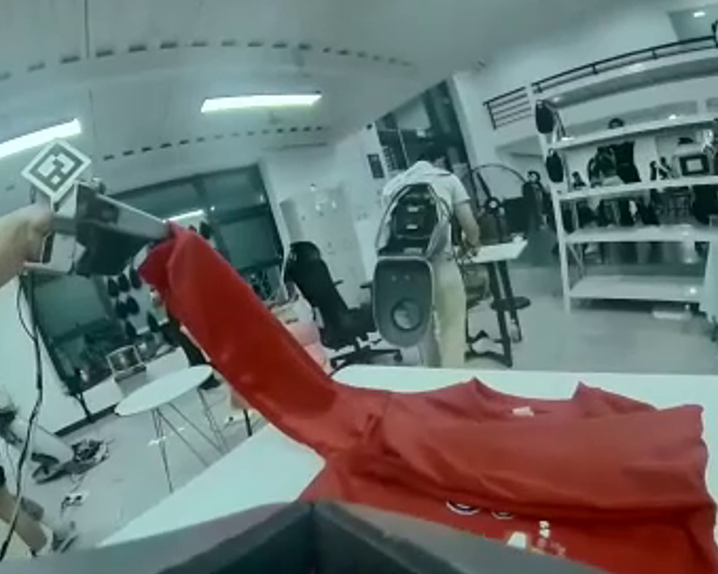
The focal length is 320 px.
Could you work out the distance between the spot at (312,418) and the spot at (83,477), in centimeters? Estimated: 264.9 centimeters.
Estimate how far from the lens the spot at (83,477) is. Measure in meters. 1.612 meters from the camera.
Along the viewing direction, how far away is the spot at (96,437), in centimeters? Estimated at 229.1 centimeters.
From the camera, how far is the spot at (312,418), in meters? Around 0.416 meters.
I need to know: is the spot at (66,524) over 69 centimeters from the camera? yep
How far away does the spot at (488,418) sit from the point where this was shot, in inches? 14.7 inches.
